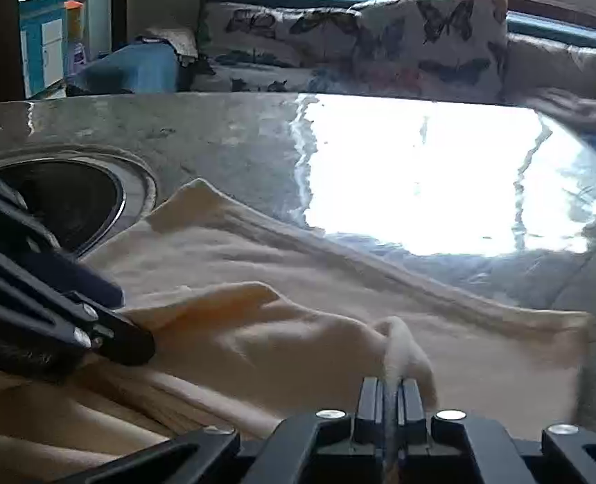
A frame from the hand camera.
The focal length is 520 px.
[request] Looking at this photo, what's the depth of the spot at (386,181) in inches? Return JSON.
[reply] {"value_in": 16.7}
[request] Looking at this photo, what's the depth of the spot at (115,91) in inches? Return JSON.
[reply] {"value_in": 52.4}
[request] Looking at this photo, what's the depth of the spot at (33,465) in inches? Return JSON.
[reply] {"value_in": 5.3}
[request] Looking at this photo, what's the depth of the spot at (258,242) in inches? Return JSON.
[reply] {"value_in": 13.2}
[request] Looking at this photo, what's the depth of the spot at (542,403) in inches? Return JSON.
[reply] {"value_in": 8.1}
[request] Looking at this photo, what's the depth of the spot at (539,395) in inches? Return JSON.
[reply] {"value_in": 8.3}
